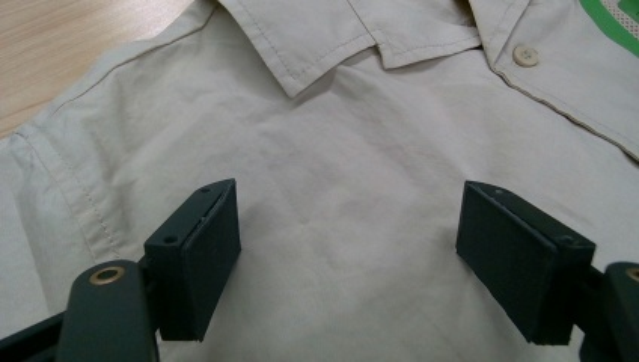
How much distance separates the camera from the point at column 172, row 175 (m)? 0.112
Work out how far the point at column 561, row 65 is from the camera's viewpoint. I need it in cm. 13.3
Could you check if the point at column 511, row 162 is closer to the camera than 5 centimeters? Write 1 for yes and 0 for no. 0
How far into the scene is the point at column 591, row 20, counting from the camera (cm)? 14.5
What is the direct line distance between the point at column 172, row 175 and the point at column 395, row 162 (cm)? 7.7
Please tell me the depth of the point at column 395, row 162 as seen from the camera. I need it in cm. 11.4
